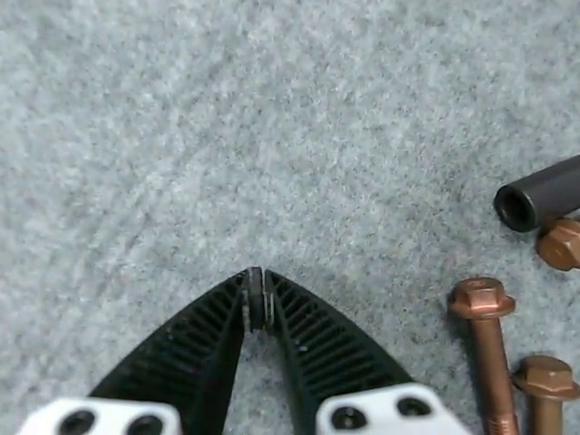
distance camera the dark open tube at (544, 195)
0.132 meters
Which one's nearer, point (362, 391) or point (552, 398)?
point (362, 391)
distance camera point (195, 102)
0.131 meters
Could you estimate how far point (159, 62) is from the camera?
0.129 meters
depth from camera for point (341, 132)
0.137 meters
